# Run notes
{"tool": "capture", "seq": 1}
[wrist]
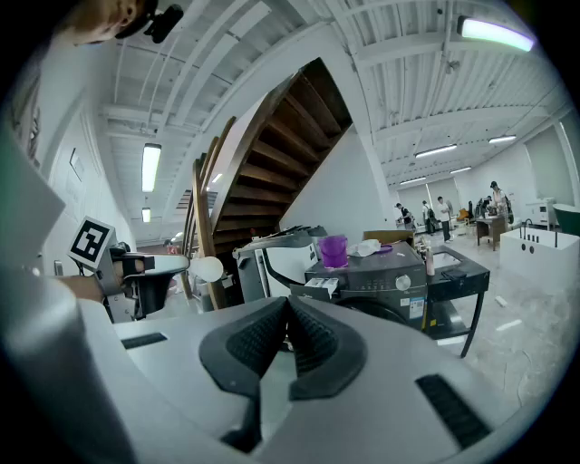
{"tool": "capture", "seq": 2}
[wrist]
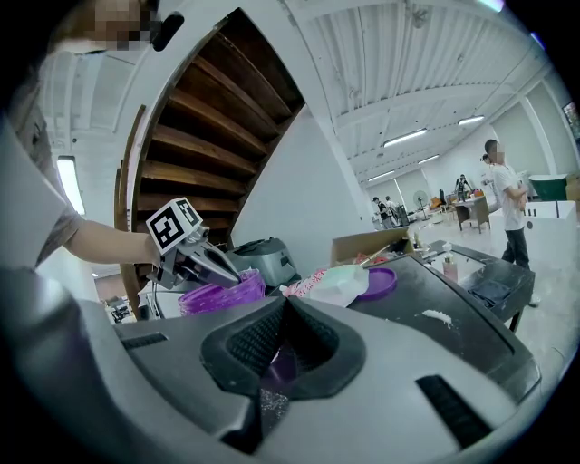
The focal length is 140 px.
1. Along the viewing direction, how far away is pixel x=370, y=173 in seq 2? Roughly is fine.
Approx. 153 inches
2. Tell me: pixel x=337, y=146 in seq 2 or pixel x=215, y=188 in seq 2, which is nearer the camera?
Pixel x=215, y=188 in seq 2
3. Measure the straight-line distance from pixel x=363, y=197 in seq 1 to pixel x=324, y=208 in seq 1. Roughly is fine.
Approx. 24 inches
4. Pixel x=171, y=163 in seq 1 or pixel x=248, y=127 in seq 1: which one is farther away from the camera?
Pixel x=171, y=163 in seq 1
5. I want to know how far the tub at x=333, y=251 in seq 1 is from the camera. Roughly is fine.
Approx. 28 inches
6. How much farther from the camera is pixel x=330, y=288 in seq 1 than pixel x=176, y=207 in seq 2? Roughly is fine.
17 inches
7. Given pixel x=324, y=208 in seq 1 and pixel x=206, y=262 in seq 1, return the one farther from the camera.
Pixel x=324, y=208 in seq 1
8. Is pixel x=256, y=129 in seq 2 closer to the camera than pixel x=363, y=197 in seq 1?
Yes
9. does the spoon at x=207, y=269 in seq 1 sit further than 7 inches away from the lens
Yes
